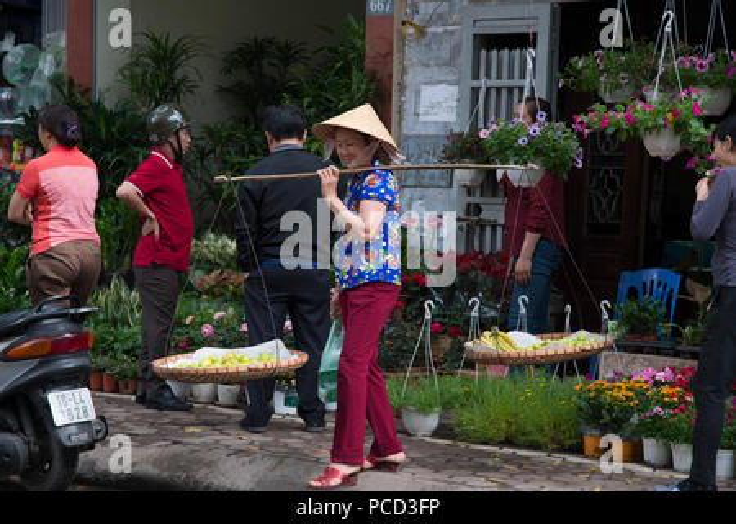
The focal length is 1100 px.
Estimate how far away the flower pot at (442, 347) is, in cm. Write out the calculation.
Opposite edges: (442, 334), (442, 357)
Physical span ≈ 18.0 cm
Apparent span = 357 − 334 = 23 px
Distance from the camera = focal length × physical span ÷ apparent span = 1100 × 18.0 ÷ 23 = 860.9 cm
